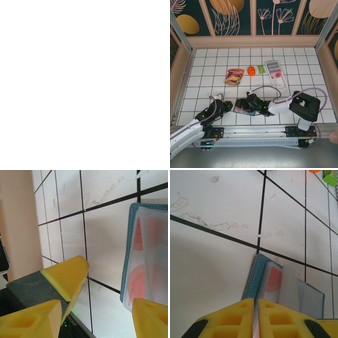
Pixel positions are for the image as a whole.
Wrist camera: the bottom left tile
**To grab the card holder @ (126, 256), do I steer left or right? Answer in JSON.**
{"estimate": "right"}

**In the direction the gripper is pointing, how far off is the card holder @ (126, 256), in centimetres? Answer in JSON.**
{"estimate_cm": 5.9}

